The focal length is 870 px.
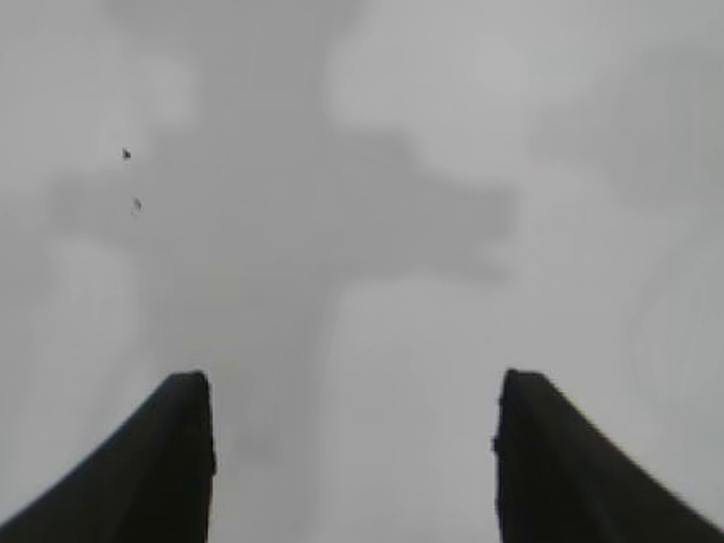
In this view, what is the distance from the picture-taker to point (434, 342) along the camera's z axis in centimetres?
34.6

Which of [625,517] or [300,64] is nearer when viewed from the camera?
[625,517]

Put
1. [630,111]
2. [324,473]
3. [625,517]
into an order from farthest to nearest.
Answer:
[324,473], [630,111], [625,517]

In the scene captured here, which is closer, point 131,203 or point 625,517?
point 625,517

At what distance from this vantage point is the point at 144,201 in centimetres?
33.5

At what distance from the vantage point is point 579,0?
12.12 inches

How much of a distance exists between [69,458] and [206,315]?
0.088 m

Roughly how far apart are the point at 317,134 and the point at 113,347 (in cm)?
12.1

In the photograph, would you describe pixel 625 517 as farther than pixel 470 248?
No

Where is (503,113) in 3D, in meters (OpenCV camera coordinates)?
(0.053, -0.059, 0.320)

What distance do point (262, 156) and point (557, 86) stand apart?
113mm

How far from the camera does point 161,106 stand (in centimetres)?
32.5

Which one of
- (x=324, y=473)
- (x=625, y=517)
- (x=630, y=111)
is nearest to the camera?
(x=625, y=517)

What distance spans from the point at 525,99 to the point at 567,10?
0.034 meters

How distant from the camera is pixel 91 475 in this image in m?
0.092

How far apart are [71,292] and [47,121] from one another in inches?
2.68

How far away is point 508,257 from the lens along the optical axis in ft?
1.099

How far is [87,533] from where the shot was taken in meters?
0.081

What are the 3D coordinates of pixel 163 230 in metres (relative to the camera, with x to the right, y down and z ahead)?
(-0.078, -0.016, 0.338)

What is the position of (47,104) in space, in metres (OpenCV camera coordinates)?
(-0.119, -0.063, 0.327)

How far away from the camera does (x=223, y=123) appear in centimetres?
32.6

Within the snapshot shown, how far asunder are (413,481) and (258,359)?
3.22 inches

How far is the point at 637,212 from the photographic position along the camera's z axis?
328mm
